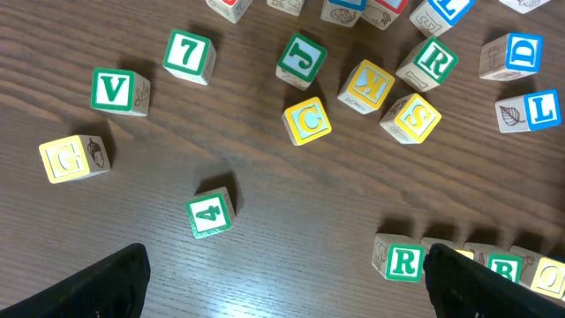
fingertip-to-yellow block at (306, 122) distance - 14cm
